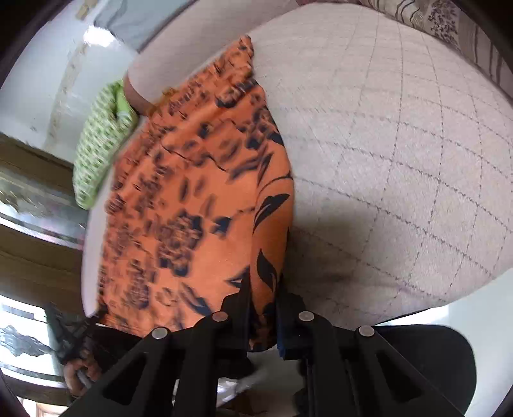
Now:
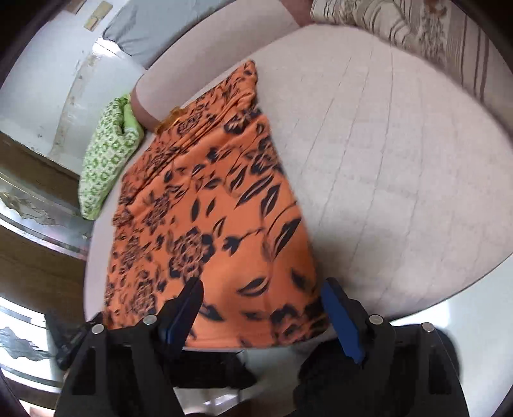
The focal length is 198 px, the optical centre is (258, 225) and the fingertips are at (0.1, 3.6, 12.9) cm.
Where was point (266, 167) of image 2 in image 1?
[260, 139]
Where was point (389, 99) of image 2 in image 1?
[400, 71]
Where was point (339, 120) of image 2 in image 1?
[345, 90]
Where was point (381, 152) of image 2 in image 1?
[396, 123]
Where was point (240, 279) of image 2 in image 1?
[230, 266]
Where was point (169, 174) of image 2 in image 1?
[157, 155]
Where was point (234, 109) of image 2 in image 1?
[228, 83]
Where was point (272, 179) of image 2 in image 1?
[265, 149]
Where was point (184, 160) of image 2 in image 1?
[173, 138]
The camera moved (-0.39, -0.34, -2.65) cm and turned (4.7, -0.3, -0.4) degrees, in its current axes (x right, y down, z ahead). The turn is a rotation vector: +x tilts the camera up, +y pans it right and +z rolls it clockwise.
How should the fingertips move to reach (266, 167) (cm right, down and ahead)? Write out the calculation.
Same point in image 1: (260, 139)
Lens distortion: small
With the camera's turn undone = (260, 139) rotated by (-4.7, 0.3, 0.4) degrees = (261, 158)
Parallax in y = 158 - 167 = -9 px, too small to triangulate
Depth by eye ≈ 19.6 cm
Right of the camera ≈ 0.8 cm
Down from the camera ≈ -6.0 cm
Offset = (right, down, depth) - fingertips = (0.8, -6.0, 19.6) - (0.1, 3.6, 12.9) = (0.7, -9.6, 6.7) cm
If I closed now, would that point be between the fingertips? no
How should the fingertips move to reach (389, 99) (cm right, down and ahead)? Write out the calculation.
Same point in image 1: (400, 71)
Lens distortion: too large to triangulate
Depth by eye ≈ 14.9 cm
Right of the camera ≈ 14.5 cm
Down from the camera ≈ -14.0 cm
Offset = (right, down, depth) - fingertips = (14.5, -14.0, 14.9) - (0.1, 3.6, 12.9) = (14.4, -17.6, 2.0) cm
If I closed now, would that point be between the fingertips? no
